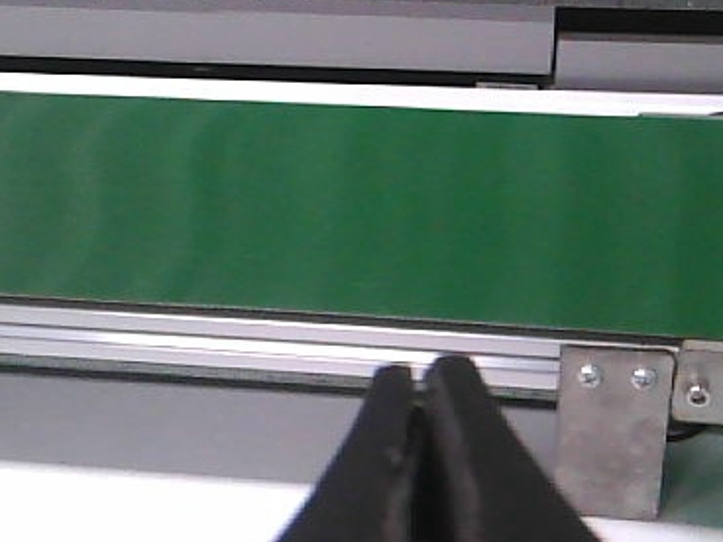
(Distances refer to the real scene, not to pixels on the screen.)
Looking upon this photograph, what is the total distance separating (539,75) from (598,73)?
0.120 ft

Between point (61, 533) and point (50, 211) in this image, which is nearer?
point (61, 533)

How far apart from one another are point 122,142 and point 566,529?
0.350 meters

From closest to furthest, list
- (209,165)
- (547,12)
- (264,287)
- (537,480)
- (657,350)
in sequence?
(537,480) < (657,350) < (264,287) < (209,165) < (547,12)

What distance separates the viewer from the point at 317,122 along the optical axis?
408 millimetres

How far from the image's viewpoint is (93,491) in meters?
0.344

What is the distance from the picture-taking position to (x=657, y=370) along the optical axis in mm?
286

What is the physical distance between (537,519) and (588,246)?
0.835 ft

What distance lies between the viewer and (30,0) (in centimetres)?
60.9

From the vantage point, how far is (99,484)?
34.6 centimetres

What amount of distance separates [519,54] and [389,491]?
53.3 cm

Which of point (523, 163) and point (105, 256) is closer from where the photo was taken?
point (105, 256)

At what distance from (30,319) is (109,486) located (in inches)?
2.64

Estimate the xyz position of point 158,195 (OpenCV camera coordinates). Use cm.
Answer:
(-7.5, -2.8, 36.4)

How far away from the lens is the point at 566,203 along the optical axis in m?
0.348

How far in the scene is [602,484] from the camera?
0.315 meters

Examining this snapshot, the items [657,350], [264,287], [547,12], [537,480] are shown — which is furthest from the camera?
[547,12]

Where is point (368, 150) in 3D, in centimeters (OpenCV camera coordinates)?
(0.3, -4.9, 38.7)

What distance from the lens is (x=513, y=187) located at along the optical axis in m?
0.359

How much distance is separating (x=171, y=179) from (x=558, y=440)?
17.4 cm

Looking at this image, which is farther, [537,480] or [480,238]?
[480,238]

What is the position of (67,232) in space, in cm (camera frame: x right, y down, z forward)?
(-10.2, -1.4, 34.5)

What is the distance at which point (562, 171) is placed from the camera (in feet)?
1.204
